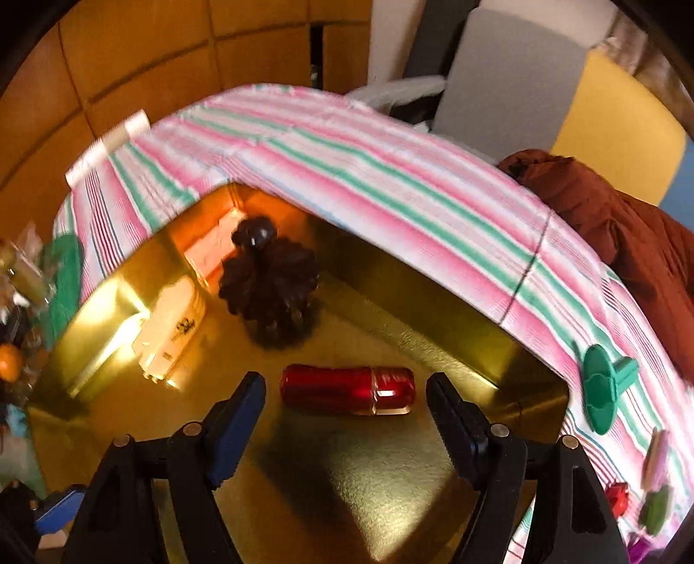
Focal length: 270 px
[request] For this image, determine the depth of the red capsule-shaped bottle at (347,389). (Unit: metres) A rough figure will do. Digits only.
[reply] 0.12
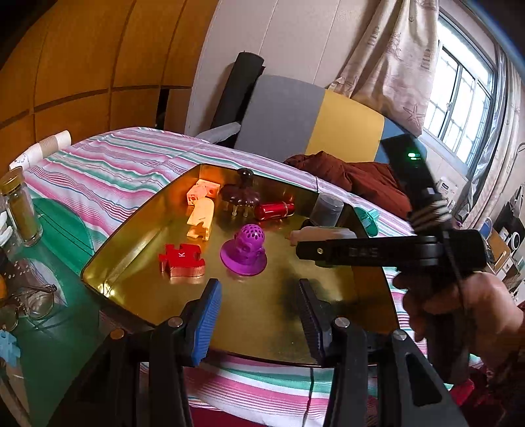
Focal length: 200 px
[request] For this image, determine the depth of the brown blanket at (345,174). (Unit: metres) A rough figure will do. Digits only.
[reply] 0.56
